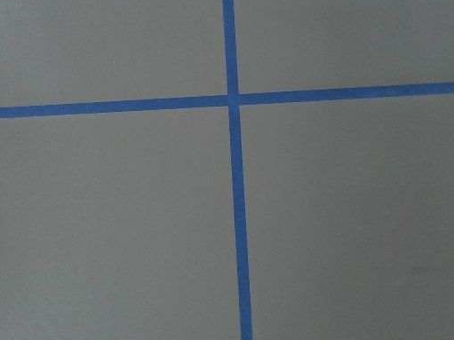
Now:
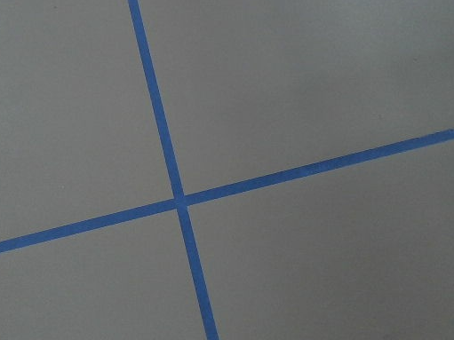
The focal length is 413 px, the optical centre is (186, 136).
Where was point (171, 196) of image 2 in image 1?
[224, 92]
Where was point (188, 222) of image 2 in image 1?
[237, 121]
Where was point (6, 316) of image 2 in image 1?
[41, 177]
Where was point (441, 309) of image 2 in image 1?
out of view
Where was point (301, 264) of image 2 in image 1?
[345, 185]
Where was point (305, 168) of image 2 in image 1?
[372, 89]
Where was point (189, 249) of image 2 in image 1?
[233, 148]
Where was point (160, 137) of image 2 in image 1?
[224, 28]
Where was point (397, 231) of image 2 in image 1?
[453, 171]
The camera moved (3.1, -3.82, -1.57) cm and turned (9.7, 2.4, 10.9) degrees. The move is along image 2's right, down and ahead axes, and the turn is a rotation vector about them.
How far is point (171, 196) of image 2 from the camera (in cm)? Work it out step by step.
In image 1: (224, 92)
Lens distortion: small
Corrected for the turn = (224, 92) rotated by (-9.7, -2.4, -10.9) degrees = (204, 157)
Disparity in y = 157 - 196 = -39 px
Pixels from centre = 157 - 136 = 21 px
Depth = (focal length × move down - pixels from centre × move ahead) / disparity = (413 × (-3.82) - 21 × (-1.57)) / (-39) = (-1577.66 - (-32.97)) / (-39) = -1544.69 / (-39) = 39.6 cm
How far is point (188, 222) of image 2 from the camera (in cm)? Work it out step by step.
In image 1: (237, 121)
Lens distortion: small
Corrected for the turn = (237, 121) rotated by (-9.7, -2.4, -10.9) degrees = (223, 183)
Disparity in y = 183 - 222 = -39 px
Pixels from centre = 183 - 136 = 47 px
Depth = (focal length × move down - pixels from centre × move ahead) / disparity = (413 × (-3.82) - 47 × (-1.57)) / (-39) = (-1577.66 - (-73.79)) / (-39) = -1503.87 / (-39) = 38.6 cm
